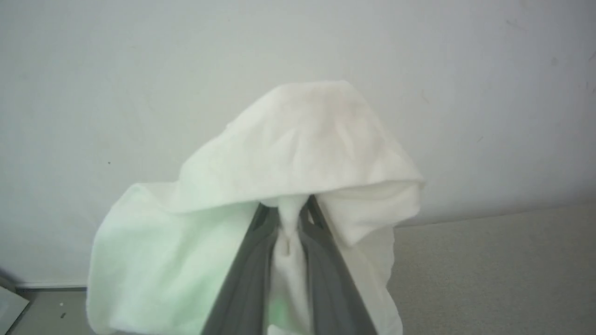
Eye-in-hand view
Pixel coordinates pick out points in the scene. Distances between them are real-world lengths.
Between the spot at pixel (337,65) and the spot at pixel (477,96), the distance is 23.1 cm.
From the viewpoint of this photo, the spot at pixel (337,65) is 35.2 cm away.
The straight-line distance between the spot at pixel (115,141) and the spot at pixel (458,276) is 70.9 cm.
